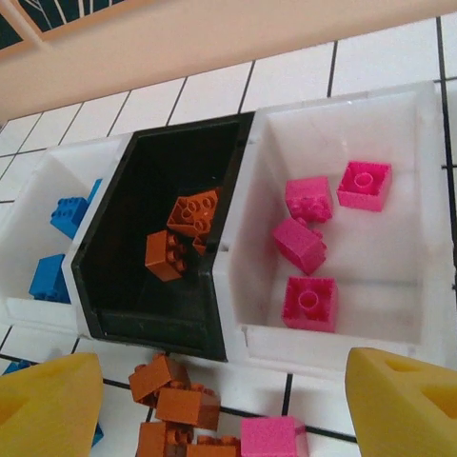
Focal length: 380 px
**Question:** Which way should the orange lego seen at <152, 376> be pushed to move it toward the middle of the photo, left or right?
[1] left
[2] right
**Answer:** 2

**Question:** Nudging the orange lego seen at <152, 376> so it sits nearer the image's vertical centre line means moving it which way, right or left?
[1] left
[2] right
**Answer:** 2

